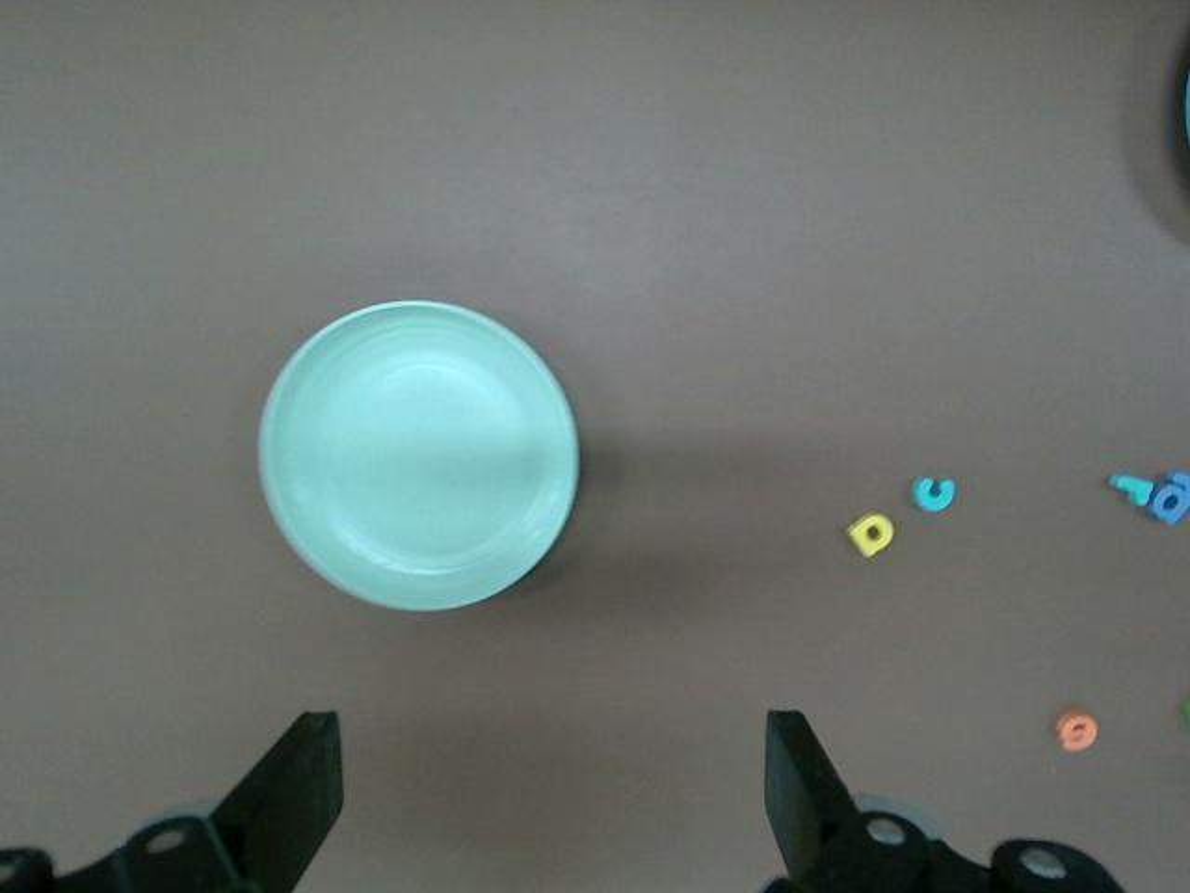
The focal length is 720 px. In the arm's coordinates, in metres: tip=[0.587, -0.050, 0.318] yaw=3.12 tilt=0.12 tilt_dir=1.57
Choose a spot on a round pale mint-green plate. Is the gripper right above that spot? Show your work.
Round pale mint-green plate: at (419, 438)
Spot straight below the gripper: (584, 450)
Offset right in the image ~ -0.107 m
Offset up in the image ~ 0.012 m
Image right, in the arm's axes = (cos(yaw), sin(yaw)) = (cos(3.12), sin(3.12)) = (-1.000, 0.022)
Image up, in the arm's axes = (-sin(yaw), cos(yaw)) = (-0.022, -1.000)
Move = offset right * image right + offset up * image up = -0.107 * (-1.000, 0.022) + 0.012 * (-0.022, -1.000) = (0.107, -0.014) m
New position = tip + move = (0.587, -0.050) + (0.107, -0.014) = (0.694, -0.064) m
Distance to move = sqrt(0.107**2 + (-0.014)**2) = 0.108 m
Lined up (within 0.02 m)? 0.108 >= 0.02, so no
